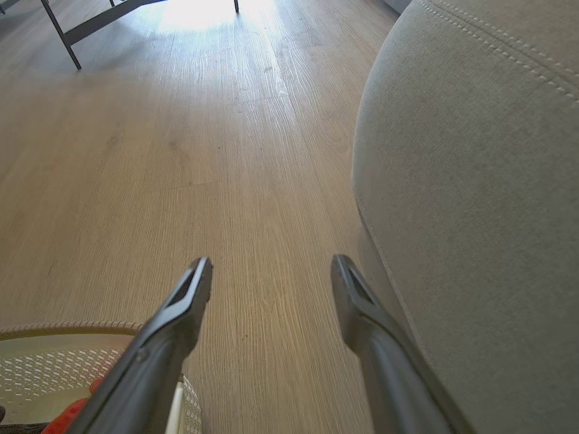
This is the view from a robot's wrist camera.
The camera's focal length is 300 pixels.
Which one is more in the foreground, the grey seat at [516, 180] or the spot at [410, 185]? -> The grey seat at [516, 180] sits closer.
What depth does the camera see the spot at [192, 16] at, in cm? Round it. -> Roughly 126 cm from the viewpoint.
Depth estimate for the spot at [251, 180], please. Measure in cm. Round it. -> Somewhere near 60 cm.
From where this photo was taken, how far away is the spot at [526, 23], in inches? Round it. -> Roughly 7 in from the viewpoint.
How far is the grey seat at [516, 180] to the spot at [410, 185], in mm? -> approx 91 mm
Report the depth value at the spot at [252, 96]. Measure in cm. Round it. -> Depth: 80 cm.
